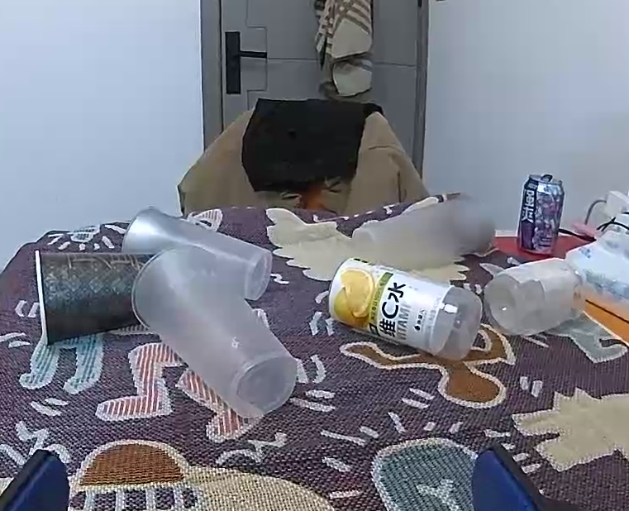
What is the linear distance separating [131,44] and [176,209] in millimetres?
661

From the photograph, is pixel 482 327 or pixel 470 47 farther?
pixel 470 47

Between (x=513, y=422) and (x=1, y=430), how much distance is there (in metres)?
0.382

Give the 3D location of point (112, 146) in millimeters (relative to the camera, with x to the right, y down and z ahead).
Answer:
(-735, -417, 1752)

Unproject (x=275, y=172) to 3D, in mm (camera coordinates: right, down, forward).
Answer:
(-90, -198, 1199)

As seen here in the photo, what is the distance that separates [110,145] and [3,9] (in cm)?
69.3

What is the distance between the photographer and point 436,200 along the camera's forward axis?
764 millimetres

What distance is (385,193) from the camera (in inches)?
42.90

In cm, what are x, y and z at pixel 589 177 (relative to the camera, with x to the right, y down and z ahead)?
(72.4, -22.0, 118.9)

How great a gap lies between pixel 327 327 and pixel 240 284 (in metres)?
0.101

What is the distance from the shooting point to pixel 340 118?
1.172 metres

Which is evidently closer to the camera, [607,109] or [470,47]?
[607,109]

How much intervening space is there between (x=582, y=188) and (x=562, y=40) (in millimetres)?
416

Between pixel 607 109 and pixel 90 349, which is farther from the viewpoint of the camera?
pixel 607 109

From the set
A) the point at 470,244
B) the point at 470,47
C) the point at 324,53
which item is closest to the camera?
the point at 470,244

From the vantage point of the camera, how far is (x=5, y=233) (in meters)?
1.722

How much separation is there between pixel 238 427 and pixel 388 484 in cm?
11.2

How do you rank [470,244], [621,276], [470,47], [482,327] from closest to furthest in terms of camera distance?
[482,327] < [621,276] < [470,244] < [470,47]

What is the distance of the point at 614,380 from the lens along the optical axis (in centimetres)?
39.7

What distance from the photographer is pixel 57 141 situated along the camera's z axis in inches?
66.18

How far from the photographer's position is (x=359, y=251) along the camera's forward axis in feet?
2.022

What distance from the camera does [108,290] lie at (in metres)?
0.423

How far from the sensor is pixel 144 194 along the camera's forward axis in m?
1.850
